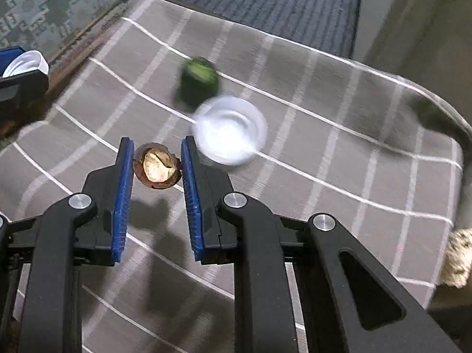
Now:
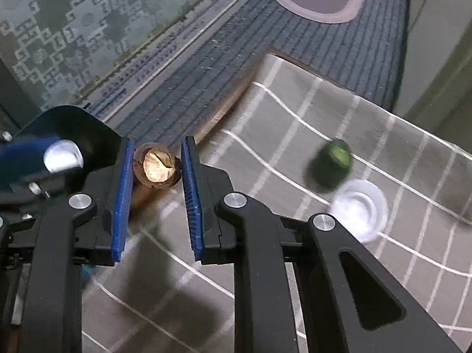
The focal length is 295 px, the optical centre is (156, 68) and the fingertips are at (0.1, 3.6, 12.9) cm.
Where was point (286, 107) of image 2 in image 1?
[154, 36]
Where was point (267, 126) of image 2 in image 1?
[132, 53]
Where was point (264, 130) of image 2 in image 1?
[129, 57]
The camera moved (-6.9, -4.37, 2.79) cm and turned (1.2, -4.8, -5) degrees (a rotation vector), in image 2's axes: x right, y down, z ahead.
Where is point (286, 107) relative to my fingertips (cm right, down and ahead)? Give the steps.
In image 1: (154, 36)
Lens distortion: too large to triangulate
Estimated depth ≈ 18.3 cm
Right of the camera ≈ 8.7 cm
Down from the camera ≈ 2.6 cm
From the fingertips = (right, down, depth) − fingertips = (8.7, 2.6, 18.3) − (0.1, 3.6, 12.9) = (8.6, -1.0, 5.4) cm
Between the fingers? no
